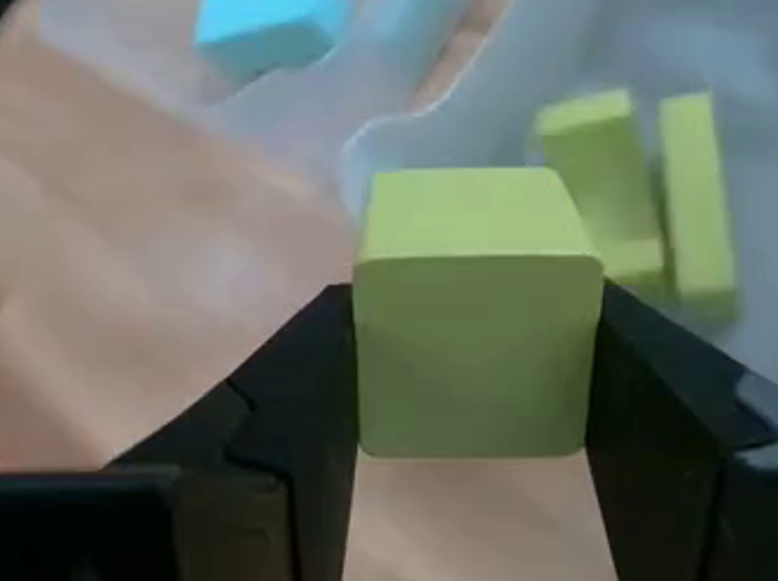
Using the usual image convention with the origin at the top-left corner, which has a greater row index: the light blue block near 274,17 or the small lime green cube near 477,264? The small lime green cube
Which side of the light blue block near 274,17, right or left, should a spoon go if it must sit between the light blue block near 274,17 and the small lime green cube near 477,264 in the picture? Right
If a printer prints this photo starting from its bottom edge, which of the light blue block near 274,17 or the small lime green cube near 477,264 gets printed first? The small lime green cube
If the photo were cut vertically halfway between the small lime green cube near 477,264 and the light blue block near 274,17, would the small lime green cube near 477,264 be on the right or left piece? Right
